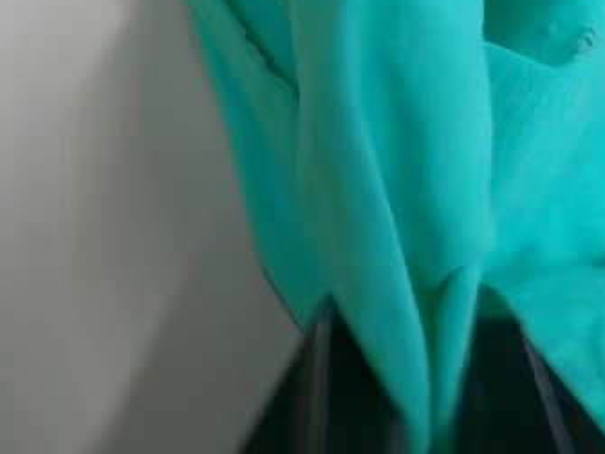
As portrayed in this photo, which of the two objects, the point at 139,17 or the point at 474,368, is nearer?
the point at 474,368

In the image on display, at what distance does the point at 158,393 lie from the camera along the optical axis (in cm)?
11.3

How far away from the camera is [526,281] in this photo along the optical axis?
0.096 meters

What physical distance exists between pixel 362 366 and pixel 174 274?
0.059 m

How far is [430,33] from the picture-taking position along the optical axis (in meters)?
0.075

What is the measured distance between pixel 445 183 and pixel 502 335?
0.017 m

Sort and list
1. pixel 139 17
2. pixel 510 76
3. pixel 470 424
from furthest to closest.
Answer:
pixel 139 17
pixel 510 76
pixel 470 424

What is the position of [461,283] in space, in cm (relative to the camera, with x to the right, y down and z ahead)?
(1.6, 0.6, 6.9)

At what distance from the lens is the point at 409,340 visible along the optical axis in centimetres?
6.7

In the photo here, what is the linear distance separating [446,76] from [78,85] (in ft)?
0.245

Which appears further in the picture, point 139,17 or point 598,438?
point 139,17

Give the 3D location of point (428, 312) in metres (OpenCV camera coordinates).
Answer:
(0.013, 0.009, 0.070)

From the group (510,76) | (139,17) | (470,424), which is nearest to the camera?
(470,424)

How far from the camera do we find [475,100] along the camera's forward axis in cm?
7.7

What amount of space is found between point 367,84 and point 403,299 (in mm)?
23

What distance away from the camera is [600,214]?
10.4cm

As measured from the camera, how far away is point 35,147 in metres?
0.122

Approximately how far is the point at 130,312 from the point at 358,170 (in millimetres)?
59

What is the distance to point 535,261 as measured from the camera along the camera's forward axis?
0.098 meters

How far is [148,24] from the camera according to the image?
128mm

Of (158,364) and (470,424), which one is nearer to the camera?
(470,424)

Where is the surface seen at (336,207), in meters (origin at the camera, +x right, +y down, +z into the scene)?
(0.004, -0.002, 0.074)

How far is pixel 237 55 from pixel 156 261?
3.7 cm
